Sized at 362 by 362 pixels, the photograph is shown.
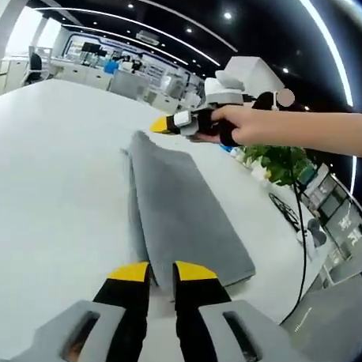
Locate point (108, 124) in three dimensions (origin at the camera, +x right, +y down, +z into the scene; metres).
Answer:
(-0.208, -0.167, 0.436)

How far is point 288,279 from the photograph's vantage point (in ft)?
0.915

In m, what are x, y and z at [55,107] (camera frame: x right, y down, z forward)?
(-0.373, -0.231, 0.365)

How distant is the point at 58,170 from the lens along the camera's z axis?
203 mm

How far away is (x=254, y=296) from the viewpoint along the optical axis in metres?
0.200

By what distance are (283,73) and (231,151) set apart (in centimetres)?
354.4

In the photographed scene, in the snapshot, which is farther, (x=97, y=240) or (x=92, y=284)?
(x=97, y=240)

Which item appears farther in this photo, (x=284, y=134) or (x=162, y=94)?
(x=162, y=94)

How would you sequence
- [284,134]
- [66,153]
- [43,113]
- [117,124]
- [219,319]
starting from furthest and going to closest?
[117,124], [43,113], [66,153], [284,134], [219,319]

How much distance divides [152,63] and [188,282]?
668.5 cm

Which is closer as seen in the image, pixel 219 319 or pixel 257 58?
pixel 219 319

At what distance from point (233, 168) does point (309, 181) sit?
161.8 centimetres

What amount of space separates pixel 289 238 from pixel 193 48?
5.735 m

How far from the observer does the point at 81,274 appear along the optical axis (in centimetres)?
12.0

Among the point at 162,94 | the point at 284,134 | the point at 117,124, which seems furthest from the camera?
the point at 162,94

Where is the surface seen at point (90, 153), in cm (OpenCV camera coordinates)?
(-17.1, -5.5, 28.2)

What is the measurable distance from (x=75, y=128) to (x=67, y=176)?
0.185 metres

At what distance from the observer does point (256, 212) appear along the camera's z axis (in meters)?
0.476

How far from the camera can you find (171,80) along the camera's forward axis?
126.14 inches

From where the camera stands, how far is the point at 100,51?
12.563 feet

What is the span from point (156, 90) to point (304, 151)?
2.667 metres

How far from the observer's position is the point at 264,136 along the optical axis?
8.64 inches

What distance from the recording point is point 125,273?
85mm
